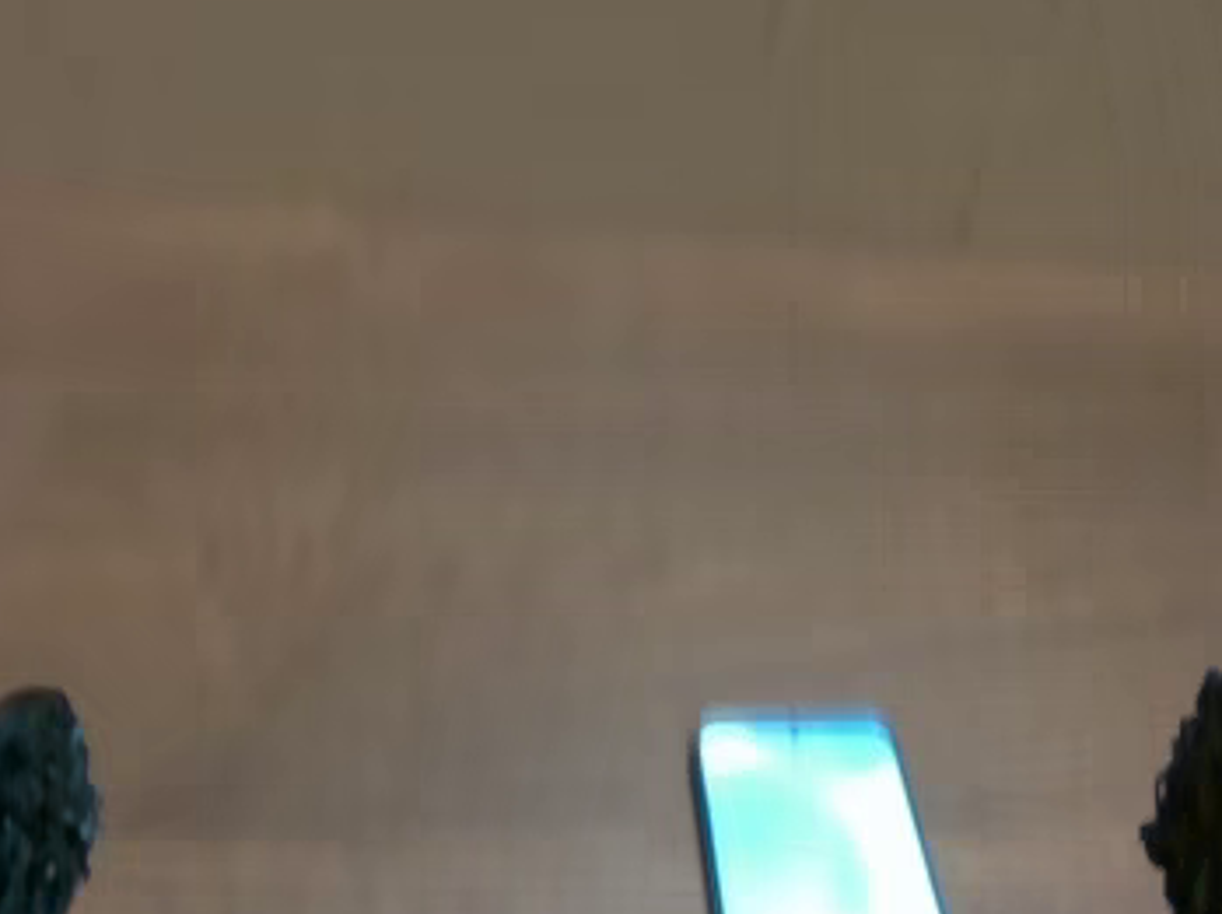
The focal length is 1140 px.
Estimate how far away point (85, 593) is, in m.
0.43
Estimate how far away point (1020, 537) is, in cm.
51.9
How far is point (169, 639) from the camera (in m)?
0.42
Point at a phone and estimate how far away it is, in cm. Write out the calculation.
Position in the image: (821, 870)
Endpoints: (705, 845), (922, 845)
Size in pixels = 922 - 705 = 217 px
Real size ≈ 7.5 cm
Depth = focal length · real size / size in pixels = 1140 · 7.5 / 217 = 39.4 cm
